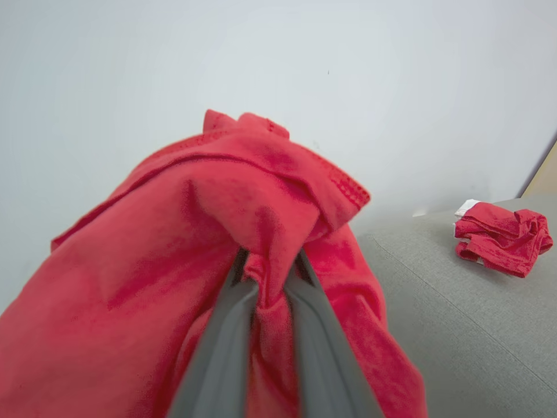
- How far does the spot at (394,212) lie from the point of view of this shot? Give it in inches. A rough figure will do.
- Maybe 41 in.
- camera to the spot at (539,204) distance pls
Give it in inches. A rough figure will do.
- Somewhere near 31 in.
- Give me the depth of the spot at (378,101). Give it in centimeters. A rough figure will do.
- Its depth is about 75 cm.
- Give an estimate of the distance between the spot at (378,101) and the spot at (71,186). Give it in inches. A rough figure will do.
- My estimate is 29 in.
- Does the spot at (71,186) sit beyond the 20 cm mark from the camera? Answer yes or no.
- yes
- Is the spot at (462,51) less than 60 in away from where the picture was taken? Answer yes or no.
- yes
